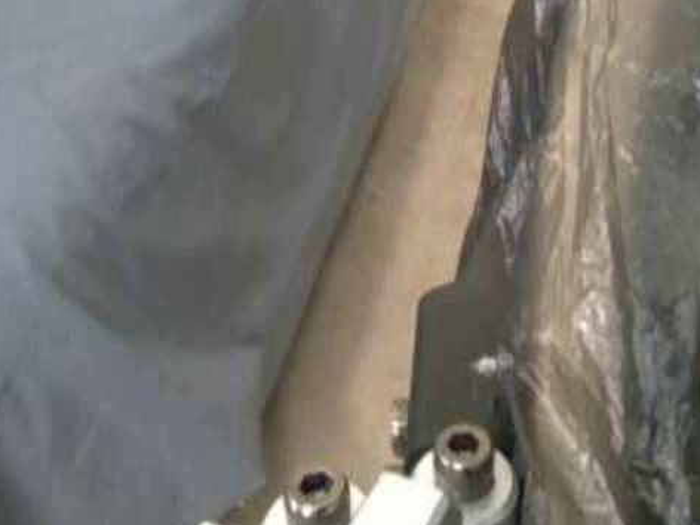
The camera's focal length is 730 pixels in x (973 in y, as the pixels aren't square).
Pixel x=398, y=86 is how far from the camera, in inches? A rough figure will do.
about 35 inches

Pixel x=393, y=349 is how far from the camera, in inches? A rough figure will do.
about 26 inches

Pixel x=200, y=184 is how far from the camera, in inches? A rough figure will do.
about 19 inches

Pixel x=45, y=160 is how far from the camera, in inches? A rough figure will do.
about 17 inches

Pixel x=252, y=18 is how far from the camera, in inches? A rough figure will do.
about 21 inches

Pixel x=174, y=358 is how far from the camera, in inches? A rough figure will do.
about 18 inches

